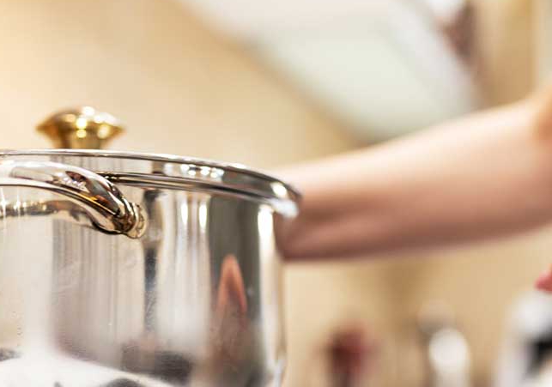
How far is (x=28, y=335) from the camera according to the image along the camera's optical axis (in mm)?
413

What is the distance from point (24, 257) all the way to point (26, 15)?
0.78 metres

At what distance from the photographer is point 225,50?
5.43 ft

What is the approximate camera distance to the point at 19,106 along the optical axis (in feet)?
3.70

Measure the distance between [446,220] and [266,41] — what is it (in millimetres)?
934

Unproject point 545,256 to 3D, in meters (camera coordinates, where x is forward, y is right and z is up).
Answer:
(2.57, 0.71, -0.17)

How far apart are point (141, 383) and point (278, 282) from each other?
137 millimetres

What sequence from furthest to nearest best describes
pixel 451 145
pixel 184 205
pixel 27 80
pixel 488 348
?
pixel 488 348, pixel 27 80, pixel 451 145, pixel 184 205

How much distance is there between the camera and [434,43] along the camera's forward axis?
1677mm

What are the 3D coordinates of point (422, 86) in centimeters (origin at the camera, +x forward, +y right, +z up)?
(188, 28, 20)

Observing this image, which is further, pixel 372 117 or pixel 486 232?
pixel 372 117

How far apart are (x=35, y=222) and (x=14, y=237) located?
0.01 metres

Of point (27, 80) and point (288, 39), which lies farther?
point (288, 39)

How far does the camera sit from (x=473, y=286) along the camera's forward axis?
267cm

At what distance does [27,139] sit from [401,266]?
66.9 inches

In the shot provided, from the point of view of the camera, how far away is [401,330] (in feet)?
8.91

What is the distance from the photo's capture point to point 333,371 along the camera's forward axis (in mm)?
2042

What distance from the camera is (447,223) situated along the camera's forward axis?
76 cm

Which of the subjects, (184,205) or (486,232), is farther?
(486,232)

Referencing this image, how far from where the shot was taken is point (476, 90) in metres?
2.22

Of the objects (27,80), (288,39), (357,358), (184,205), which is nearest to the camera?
(184,205)

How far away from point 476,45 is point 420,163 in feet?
5.68

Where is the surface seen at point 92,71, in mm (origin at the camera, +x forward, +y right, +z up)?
(1270, -234, 155)
